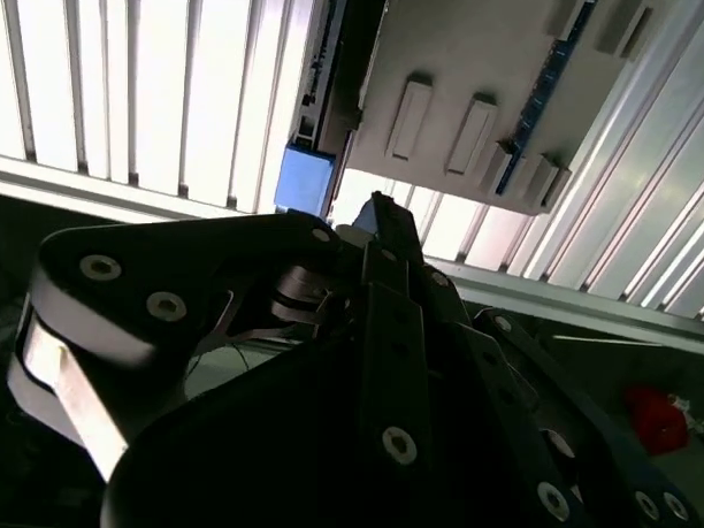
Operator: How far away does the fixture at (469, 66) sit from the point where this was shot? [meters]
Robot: roughly 0.299m
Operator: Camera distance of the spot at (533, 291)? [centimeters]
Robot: roughly 40.9cm
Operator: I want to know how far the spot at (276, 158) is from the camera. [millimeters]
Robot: roughly 349mm
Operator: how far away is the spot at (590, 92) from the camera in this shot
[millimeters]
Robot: roughly 306mm
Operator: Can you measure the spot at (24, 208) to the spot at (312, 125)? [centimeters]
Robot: roughly 148.8cm
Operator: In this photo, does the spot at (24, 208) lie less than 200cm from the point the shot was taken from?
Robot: yep
